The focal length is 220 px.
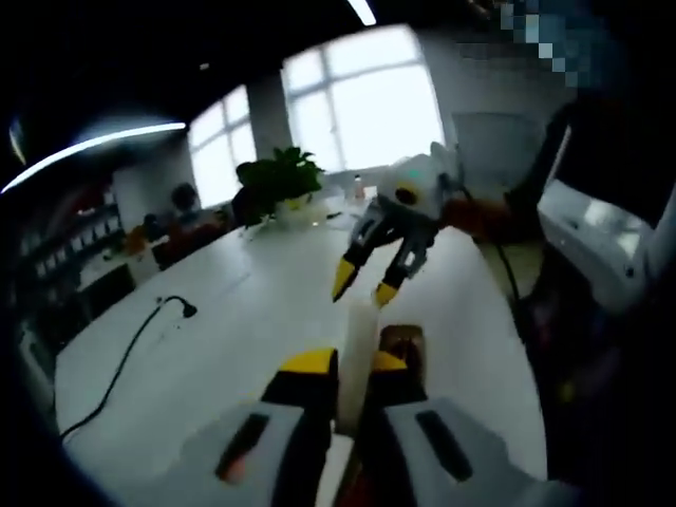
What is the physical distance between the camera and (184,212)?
1.346 m

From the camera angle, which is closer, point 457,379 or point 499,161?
point 457,379

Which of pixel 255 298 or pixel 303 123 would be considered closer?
pixel 255 298

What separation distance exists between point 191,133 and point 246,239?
11.911ft

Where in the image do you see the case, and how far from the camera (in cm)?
[404, 343], 20.9 cm

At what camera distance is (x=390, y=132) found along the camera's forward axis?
6.785ft

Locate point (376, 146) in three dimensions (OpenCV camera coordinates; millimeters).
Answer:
(346, -1128, 2179)

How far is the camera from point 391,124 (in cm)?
202.7

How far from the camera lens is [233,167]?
282.8 cm

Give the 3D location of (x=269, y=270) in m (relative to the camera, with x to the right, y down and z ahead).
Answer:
(-0.192, 0.051, 0.547)

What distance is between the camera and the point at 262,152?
2.592 meters

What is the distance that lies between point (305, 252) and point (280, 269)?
108 millimetres

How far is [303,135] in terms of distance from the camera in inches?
93.59

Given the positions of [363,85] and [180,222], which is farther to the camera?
[363,85]

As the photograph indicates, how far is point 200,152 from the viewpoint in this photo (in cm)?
293.7

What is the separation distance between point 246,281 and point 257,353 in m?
0.276

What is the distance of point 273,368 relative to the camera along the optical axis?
24.2 cm

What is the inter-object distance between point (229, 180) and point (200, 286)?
3.016 meters
